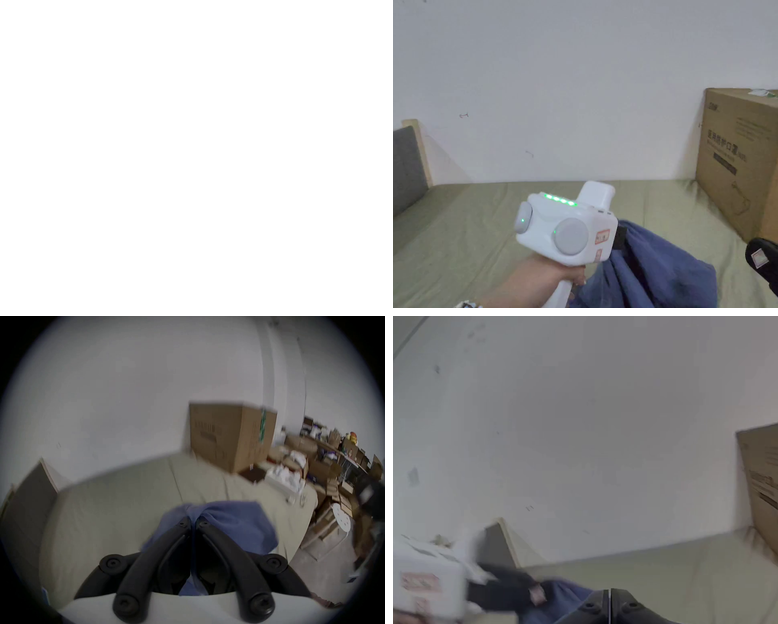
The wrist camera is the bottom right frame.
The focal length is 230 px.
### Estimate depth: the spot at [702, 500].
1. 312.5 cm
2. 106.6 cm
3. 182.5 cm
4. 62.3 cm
2. 106.6 cm

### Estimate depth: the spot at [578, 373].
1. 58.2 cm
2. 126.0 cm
2. 126.0 cm

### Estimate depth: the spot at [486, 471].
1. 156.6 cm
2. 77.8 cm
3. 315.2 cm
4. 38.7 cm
1. 156.6 cm

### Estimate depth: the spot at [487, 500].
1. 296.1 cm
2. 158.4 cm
2. 158.4 cm

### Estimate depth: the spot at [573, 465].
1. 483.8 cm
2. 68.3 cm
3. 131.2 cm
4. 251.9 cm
3. 131.2 cm

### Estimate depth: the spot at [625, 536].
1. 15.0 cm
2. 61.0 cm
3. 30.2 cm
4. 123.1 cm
4. 123.1 cm

